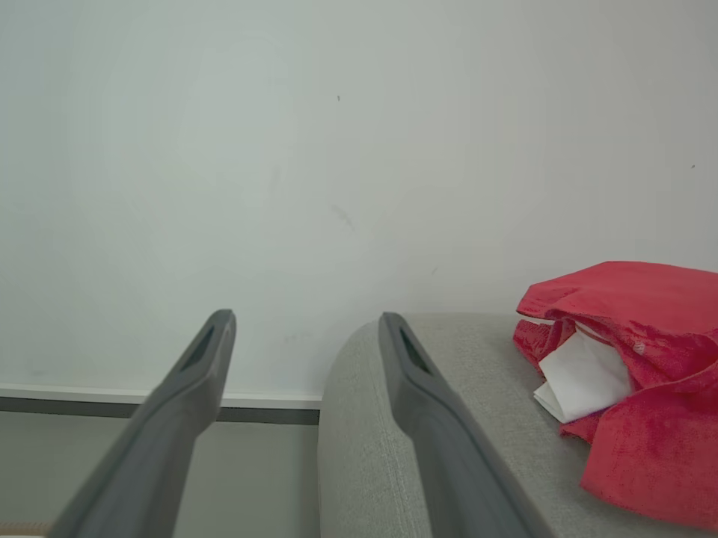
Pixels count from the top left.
Please give distance of the surface at (263, 97) from the red clothing seen at (663, 382).
51.5 centimetres
Which sits further from the lens, the red clothing seen at (663, 382) or the surface at (288, 382)?
The surface at (288, 382)
Estimate depth: the surface at (329, 83).
50.3 centimetres
Camera distance of the surface at (263, 97)?
49.7 centimetres
